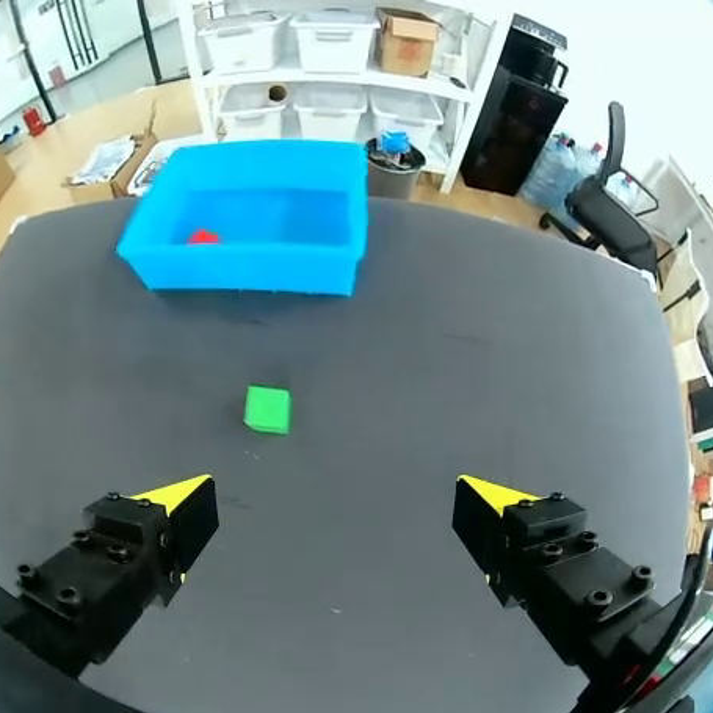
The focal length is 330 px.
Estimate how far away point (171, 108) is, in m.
1.286
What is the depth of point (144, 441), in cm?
24.7
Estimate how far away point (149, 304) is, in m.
0.293
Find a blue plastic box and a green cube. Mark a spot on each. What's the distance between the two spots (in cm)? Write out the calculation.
Blue plastic box: at (282, 204), depth ≈ 34.6 cm
Green cube: at (268, 406), depth ≈ 23.9 cm
Offset in the image plane ≈ 21.7 cm
Depth offset = 34.6 - 23.9 = 10.7 cm
Straight-line distance = √(offset in the image plane² + depth offset²) = √(21.7² + 10.7²) = 24.2 cm
